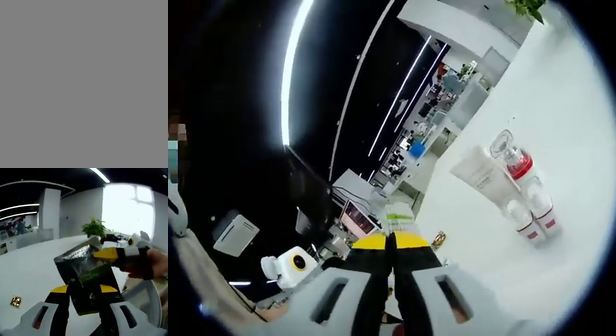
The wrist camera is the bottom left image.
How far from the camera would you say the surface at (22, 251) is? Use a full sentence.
From the lens, the surface at (22, 251) is about 667 mm away.
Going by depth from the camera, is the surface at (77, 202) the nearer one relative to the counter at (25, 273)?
Nope
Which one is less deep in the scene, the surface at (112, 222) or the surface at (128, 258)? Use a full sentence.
The surface at (112, 222) and the surface at (128, 258) differ in depth, and the closer of them is the surface at (128, 258).
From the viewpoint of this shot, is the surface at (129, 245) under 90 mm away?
Nope
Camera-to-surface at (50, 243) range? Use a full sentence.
Along the camera's viewing axis, the surface at (50, 243) is 967 mm out.
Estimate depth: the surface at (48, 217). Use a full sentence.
The distance between the lens and the surface at (48, 217) is 2228 mm.
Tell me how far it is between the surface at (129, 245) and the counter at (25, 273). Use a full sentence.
As the crow flies, the surface at (129, 245) to the counter at (25, 273) is 570 mm.
